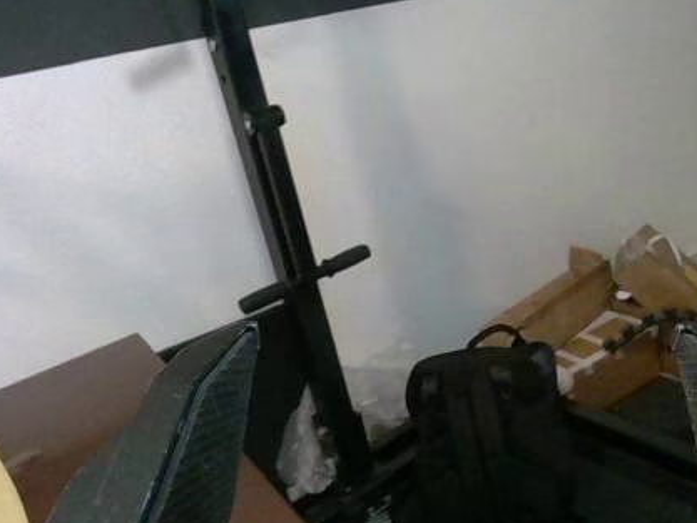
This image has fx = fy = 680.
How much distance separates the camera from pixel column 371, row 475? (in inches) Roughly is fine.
roughly 47 in
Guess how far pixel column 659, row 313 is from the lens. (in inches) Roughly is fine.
roughly 54 in
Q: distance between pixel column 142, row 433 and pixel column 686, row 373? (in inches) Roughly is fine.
roughly 3 in
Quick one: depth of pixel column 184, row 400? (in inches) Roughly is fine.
roughly 3 in
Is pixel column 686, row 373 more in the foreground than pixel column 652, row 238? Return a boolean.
true
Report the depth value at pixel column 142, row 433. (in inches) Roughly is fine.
roughly 3 in
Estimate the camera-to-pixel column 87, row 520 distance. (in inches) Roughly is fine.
roughly 3 in
